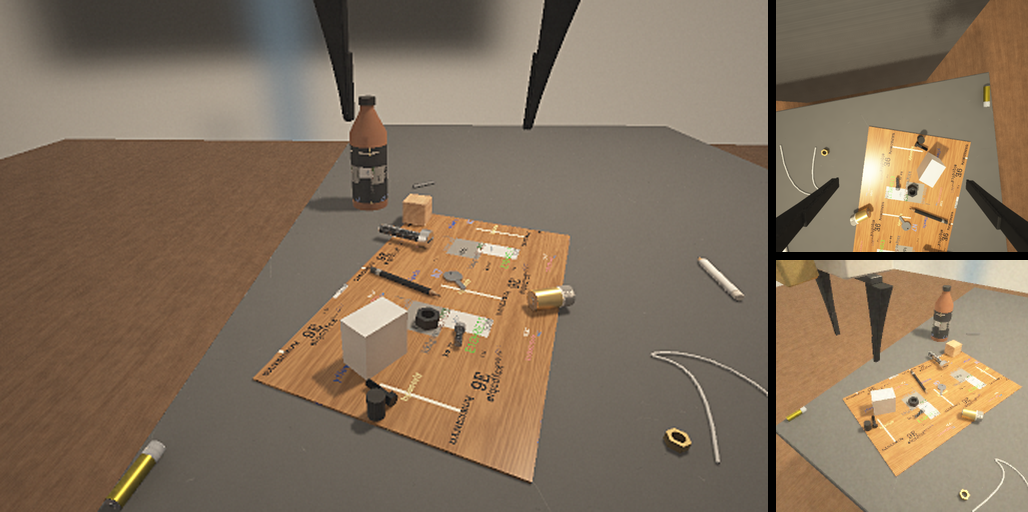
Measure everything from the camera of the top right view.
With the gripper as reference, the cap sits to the right.
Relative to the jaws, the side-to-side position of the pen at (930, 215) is 2.9 inches to the right.
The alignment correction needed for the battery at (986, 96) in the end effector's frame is 8.1 inches to the right and 3.2 inches up.
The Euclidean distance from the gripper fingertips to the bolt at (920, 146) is 10.2 inches.
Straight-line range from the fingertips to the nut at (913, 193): 12.2 inches.
